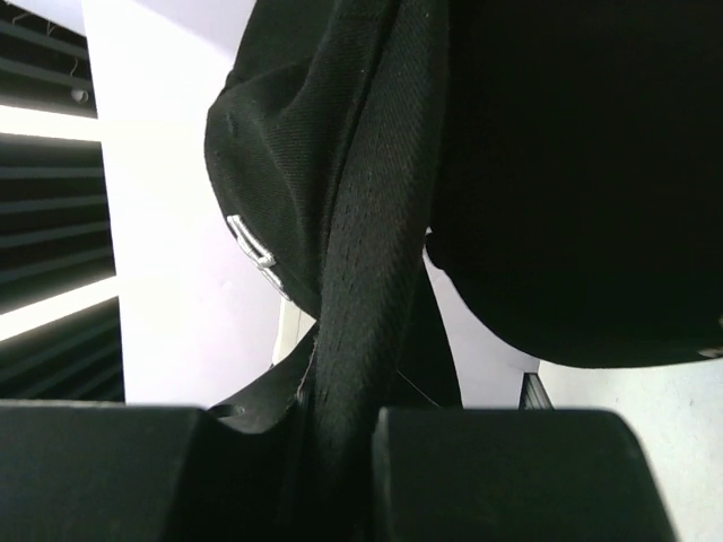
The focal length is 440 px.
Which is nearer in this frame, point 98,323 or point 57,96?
point 57,96

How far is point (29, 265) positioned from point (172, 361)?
1521mm

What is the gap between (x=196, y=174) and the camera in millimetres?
899

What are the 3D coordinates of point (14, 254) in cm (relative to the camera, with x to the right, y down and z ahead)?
(-155.8, -10.3, 195.9)

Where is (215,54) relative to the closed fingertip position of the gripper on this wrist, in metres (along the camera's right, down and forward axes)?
(-0.269, -0.436, 0.675)

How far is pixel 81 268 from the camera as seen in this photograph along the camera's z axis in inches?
94.72

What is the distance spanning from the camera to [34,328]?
207.1 centimetres

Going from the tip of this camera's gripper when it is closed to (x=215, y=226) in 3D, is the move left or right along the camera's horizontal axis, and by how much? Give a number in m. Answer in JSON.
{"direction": "left", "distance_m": 0.301}

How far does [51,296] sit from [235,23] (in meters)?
2.00

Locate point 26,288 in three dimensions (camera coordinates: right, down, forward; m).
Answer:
(-1.569, 0.051, 2.046)

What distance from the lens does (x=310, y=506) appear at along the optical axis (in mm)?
68

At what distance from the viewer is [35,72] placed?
1951 mm

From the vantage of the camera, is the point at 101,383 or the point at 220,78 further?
the point at 101,383

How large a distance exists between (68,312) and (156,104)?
6.112 feet

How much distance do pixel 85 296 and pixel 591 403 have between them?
255.9cm

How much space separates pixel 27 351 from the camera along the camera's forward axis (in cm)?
213.6

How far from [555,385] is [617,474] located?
0.80m

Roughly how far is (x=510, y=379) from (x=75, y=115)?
7.803ft

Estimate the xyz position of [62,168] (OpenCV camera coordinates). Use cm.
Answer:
(-148.5, -54.1, 217.2)

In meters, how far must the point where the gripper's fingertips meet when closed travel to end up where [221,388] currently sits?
0.97

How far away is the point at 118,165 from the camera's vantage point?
36.24 inches

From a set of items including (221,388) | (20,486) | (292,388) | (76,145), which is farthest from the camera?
(76,145)

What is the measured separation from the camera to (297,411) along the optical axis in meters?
0.07

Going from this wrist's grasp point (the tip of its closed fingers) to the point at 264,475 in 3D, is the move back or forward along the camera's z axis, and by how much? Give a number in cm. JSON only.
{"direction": "back", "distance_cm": 9.9}

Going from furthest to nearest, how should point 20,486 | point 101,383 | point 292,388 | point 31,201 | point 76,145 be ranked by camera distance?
1. point 101,383
2. point 76,145
3. point 31,201
4. point 292,388
5. point 20,486

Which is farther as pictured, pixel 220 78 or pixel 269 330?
pixel 269 330

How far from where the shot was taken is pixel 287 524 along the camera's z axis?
0.06 m
